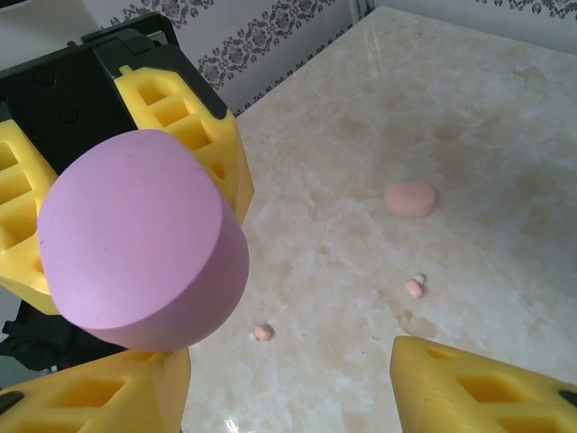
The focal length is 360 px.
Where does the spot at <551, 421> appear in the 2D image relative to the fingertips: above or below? below
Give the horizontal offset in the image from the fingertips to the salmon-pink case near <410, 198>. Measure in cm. 14.9 cm right
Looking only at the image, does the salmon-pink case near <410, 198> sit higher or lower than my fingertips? higher
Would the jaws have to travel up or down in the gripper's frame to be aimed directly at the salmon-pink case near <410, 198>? down
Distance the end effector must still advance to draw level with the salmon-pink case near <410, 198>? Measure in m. approx. 0.330 m
